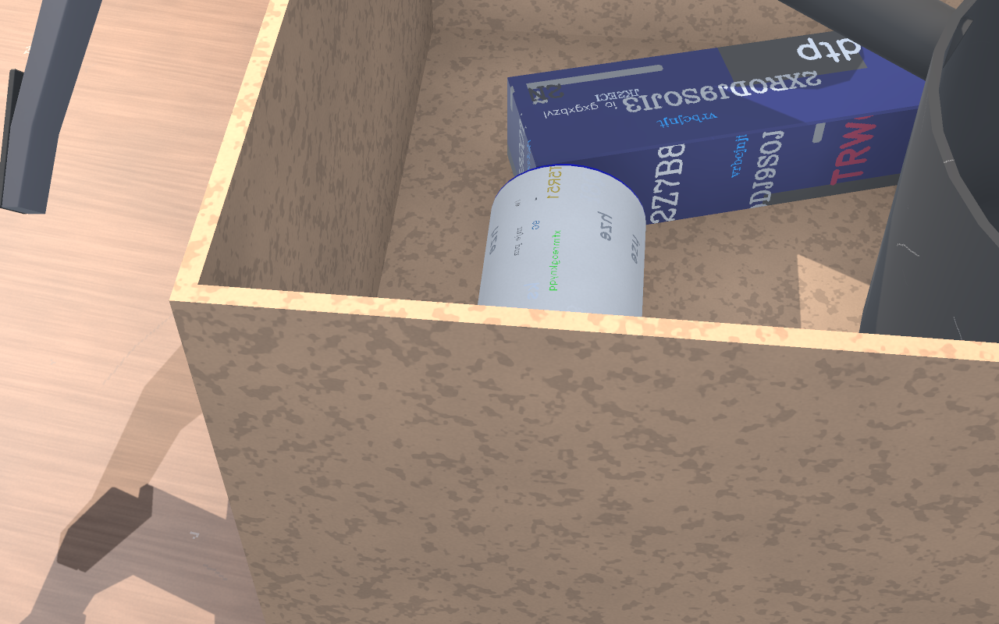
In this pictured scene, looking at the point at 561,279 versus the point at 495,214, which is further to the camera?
the point at 495,214

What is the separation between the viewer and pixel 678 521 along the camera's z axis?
299mm

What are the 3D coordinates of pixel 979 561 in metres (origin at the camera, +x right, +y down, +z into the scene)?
(0.106, 0.055, 0.299)

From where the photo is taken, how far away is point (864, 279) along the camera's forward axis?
18.90 inches

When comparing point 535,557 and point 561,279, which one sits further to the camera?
point 561,279

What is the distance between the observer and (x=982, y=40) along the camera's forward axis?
1.382 feet

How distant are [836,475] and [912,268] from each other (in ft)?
0.41

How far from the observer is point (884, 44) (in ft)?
1.31

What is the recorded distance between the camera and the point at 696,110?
18.83 inches

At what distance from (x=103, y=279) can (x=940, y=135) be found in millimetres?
291

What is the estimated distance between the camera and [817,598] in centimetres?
31.9

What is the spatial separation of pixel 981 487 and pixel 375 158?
24.1 centimetres

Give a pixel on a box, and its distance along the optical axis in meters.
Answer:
(723, 123), 0.474 meters

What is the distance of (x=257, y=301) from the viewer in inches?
10.08

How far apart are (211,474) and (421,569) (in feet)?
0.42

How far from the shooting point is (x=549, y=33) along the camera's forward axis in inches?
22.39

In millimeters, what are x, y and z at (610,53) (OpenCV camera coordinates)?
(46, -107, 560)

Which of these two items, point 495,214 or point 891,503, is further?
point 495,214
